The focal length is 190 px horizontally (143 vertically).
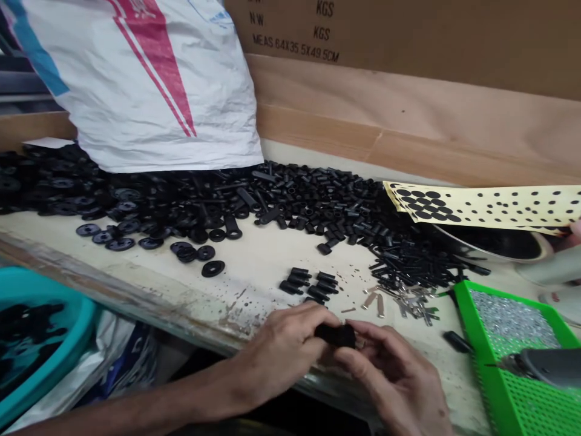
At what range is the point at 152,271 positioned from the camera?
1.037 ft

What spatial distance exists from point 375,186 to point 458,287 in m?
0.36

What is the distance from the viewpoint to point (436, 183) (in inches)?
21.19

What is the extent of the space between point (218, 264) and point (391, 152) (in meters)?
0.56

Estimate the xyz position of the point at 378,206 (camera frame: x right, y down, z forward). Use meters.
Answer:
(0.239, -0.042, 0.504)

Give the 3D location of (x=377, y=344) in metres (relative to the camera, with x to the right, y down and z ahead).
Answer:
(0.095, 0.182, 0.203)

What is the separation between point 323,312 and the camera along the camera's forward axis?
0.640ft

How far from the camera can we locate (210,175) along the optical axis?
20.47 inches

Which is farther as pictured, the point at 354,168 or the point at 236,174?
the point at 354,168

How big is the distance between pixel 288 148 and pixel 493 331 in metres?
0.70

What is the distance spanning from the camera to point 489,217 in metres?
0.44

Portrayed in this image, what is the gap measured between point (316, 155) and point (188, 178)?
37.7 cm

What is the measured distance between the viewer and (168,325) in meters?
0.25

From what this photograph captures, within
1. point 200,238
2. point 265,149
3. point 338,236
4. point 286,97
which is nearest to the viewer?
point 200,238

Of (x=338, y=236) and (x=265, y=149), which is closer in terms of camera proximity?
(x=338, y=236)

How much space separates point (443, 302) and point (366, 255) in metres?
0.16

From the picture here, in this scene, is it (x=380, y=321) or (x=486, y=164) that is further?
(x=486, y=164)

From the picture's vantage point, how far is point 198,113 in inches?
14.41

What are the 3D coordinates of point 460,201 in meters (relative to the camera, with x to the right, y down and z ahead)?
(0.425, -0.055, 0.462)

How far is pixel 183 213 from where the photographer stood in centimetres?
39.2

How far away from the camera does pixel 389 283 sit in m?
0.35

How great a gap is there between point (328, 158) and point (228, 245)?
0.45 m

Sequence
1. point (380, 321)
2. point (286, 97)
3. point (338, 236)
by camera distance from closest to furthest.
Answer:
1. point (380, 321)
2. point (338, 236)
3. point (286, 97)
